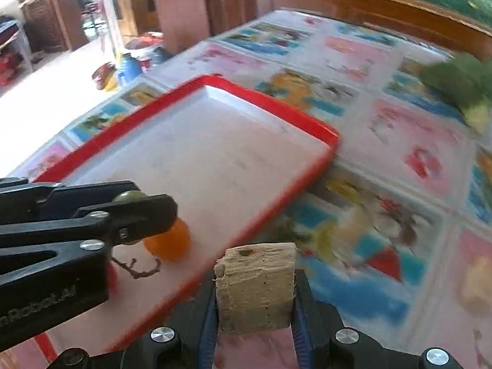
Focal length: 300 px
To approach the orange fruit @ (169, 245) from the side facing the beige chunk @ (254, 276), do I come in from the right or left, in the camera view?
right
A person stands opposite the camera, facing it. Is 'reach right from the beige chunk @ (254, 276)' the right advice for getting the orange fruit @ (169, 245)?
yes
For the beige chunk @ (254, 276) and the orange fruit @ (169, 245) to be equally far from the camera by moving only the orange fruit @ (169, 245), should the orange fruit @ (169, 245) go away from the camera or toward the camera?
toward the camera
